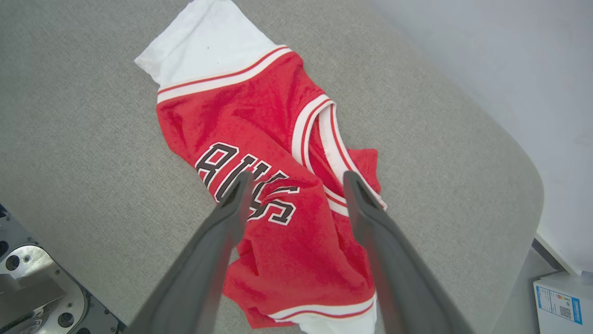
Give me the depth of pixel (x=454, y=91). ~33.6 cm
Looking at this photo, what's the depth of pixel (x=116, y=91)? ~24.1 cm
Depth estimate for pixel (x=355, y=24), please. ~31.7 cm
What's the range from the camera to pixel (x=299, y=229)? ~21.2 cm
